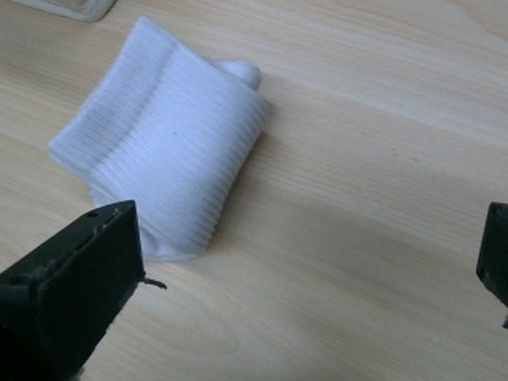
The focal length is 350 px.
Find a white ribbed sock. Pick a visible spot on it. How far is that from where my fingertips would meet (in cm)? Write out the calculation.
Where the fingertips would meet: at (304, 210), depth ≈ 11.2 cm
White ribbed sock: at (154, 142), depth ≈ 14.7 cm
Forward = object depth - fingertip depth = 14.7 - 11.2 = 3.5 cm
Right of the fingertips ≈ -6.1 cm
Down from the fingertips ≈ -2.7 cm
Straight-line distance = √(forward² + right² + down²) = √(3.5² + (-6.1)² + (-2.7)²) = 7.5 cm
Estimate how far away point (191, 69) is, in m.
0.15
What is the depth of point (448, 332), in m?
0.14
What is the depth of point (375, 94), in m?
0.17
